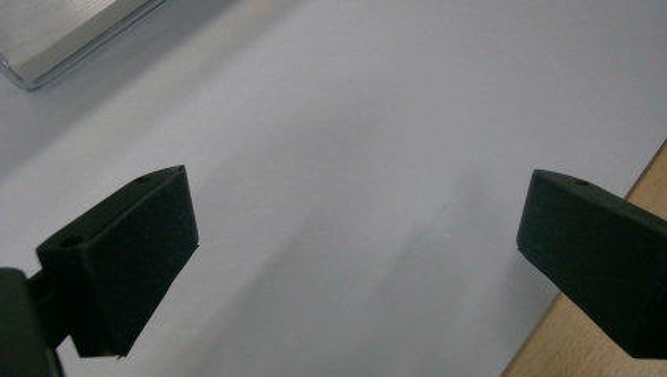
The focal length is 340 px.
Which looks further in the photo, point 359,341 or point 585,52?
point 585,52

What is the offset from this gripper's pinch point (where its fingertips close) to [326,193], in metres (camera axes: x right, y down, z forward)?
(-0.013, 0.000, 0.025)

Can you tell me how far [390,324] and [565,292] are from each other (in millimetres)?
53

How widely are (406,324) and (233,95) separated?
0.128 m

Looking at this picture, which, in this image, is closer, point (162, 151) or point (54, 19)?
point (162, 151)

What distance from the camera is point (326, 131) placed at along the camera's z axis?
0.150m

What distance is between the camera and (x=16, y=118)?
0.586ft

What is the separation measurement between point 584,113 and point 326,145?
0.106 m

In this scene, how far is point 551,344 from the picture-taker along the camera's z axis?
104 millimetres

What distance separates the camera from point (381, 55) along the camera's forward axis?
0.541ft

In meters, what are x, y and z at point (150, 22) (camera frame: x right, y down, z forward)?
(-0.108, -0.098, 0.200)

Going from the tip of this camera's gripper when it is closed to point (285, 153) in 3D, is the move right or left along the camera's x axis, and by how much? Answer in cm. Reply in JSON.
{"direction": "left", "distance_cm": 3.1}

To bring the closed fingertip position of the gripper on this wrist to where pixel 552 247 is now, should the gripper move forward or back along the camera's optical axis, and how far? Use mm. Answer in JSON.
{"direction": "back", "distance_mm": 32}

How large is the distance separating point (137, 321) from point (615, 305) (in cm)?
9.5

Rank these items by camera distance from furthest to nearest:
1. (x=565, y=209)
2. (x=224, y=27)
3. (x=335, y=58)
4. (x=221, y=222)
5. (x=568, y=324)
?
(x=224, y=27) > (x=335, y=58) > (x=221, y=222) > (x=568, y=324) > (x=565, y=209)

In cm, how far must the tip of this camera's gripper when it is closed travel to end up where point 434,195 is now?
3.4

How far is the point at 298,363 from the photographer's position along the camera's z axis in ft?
0.362

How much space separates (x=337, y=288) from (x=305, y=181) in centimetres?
4.5

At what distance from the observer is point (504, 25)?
16.3 centimetres

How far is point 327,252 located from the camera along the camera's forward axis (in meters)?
0.126

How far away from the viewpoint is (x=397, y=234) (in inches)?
4.93

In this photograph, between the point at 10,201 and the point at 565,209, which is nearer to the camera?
the point at 565,209

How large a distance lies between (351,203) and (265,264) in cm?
4.0

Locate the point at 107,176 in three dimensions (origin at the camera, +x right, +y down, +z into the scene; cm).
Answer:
(-10.3, -0.6, 15.4)

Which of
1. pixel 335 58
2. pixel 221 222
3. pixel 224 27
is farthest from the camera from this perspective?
pixel 224 27

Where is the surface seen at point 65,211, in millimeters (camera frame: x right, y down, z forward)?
(-118, 10, 149)

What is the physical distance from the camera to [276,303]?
12.0 centimetres
